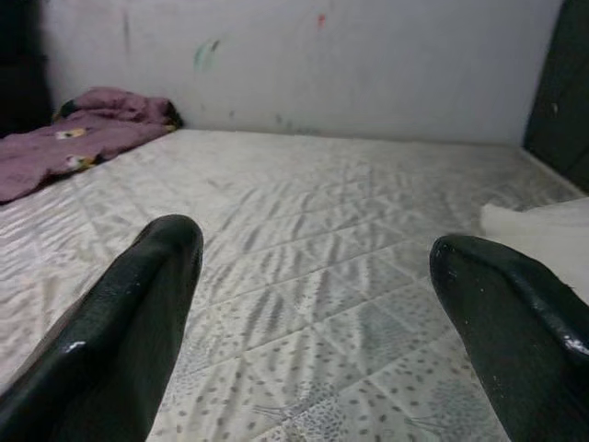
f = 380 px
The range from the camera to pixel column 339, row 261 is 0.611 m.
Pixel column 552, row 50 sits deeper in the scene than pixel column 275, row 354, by 0.653 m.
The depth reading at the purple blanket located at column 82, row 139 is 1.200 m.
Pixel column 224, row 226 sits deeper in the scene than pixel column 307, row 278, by 0.147 m.
